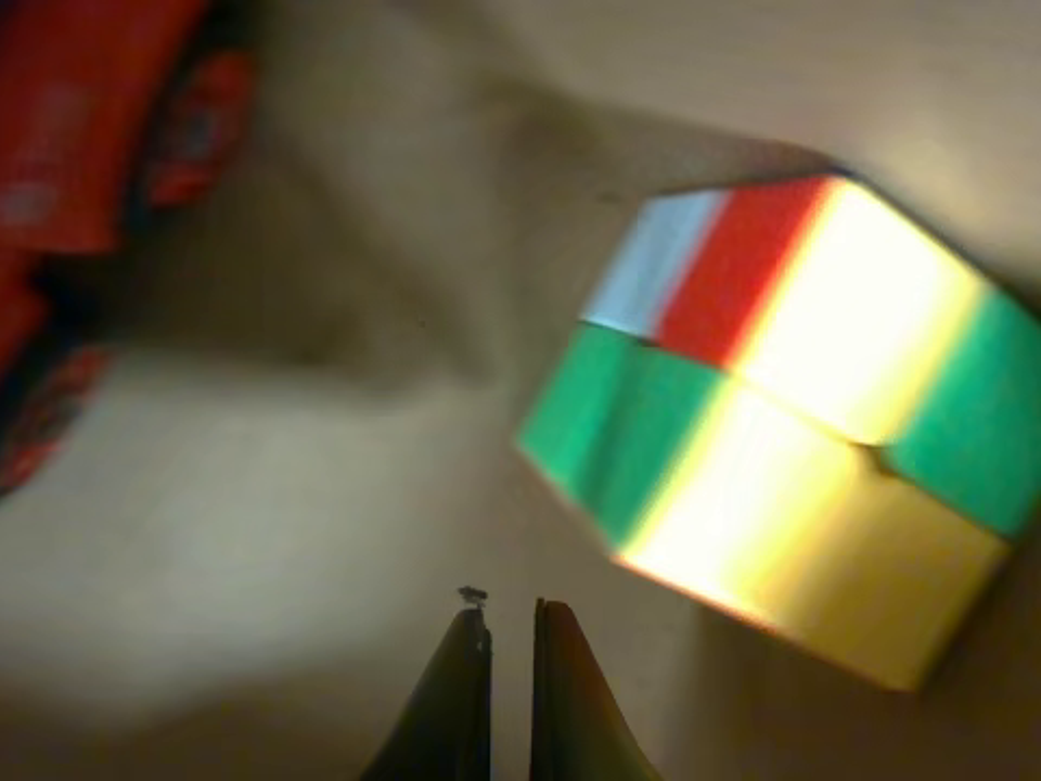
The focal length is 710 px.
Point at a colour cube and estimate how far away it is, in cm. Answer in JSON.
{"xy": [814, 413], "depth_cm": 8.1}
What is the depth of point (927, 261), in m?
0.079
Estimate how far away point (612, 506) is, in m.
0.086
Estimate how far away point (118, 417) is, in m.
0.107
